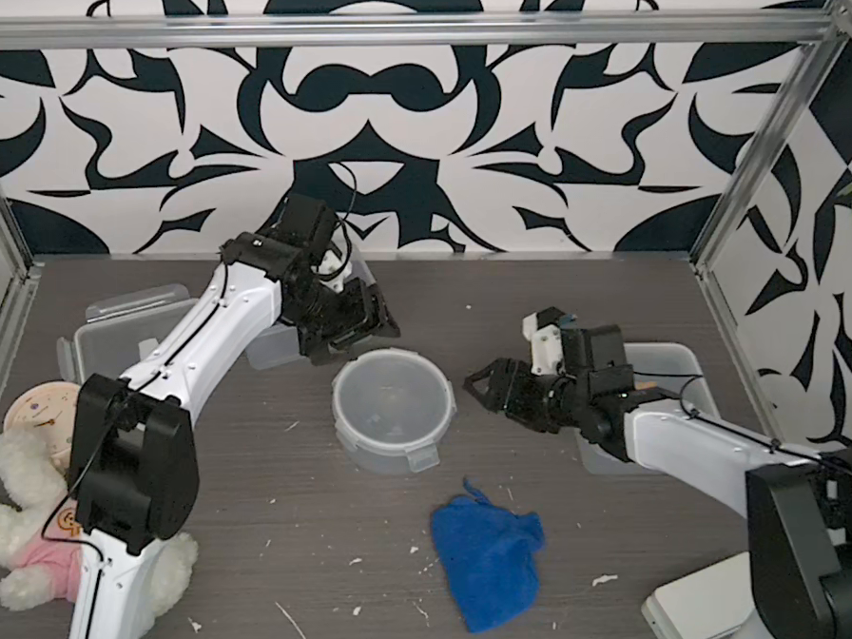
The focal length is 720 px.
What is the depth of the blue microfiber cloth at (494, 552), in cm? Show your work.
Edge pixels: (474, 489), (515, 616)
Real size: about 16.4 cm
Size in pixels = sqrt((515 - 474)^2 + (616 - 489)^2) = 133 px
Distance = focal length * real size / size in pixels = 720 * 16.4 / 133 = 88.8 cm
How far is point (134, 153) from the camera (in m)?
1.115
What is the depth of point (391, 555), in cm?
90.6
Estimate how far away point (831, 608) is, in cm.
47.1
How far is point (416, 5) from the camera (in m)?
0.940
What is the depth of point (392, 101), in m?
1.053
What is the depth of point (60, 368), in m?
1.049
